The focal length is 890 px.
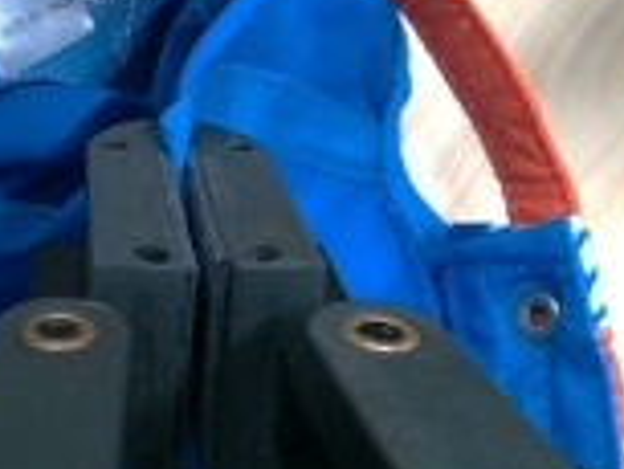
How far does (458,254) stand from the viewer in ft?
0.540

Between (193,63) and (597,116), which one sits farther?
(597,116)

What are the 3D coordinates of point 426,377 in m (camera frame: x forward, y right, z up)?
(0.074, 0.009, -0.011)

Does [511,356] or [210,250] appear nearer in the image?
[210,250]

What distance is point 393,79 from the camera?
164 millimetres

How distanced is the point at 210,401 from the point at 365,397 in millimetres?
24

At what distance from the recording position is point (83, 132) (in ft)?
0.465

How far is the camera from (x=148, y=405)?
0.282 ft

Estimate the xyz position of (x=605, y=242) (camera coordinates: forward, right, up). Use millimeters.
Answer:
(217, 63, -2)

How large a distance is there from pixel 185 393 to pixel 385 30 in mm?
92

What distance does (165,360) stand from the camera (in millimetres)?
86

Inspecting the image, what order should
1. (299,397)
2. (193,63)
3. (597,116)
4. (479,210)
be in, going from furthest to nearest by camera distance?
(597,116) → (479,210) → (193,63) → (299,397)

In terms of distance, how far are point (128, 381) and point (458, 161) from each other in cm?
15.0

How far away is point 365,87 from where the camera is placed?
0.161 metres

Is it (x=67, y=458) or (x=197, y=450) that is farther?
(x=197, y=450)

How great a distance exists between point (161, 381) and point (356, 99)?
8.6 cm

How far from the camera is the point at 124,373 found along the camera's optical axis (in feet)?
0.230

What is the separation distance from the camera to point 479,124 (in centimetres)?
17.6

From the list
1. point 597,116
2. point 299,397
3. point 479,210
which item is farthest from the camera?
point 597,116

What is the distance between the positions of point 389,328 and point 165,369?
0.022 m

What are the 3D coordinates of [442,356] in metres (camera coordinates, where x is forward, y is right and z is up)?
(0.077, 0.010, -0.010)

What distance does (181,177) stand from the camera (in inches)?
4.31

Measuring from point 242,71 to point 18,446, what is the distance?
0.301 feet
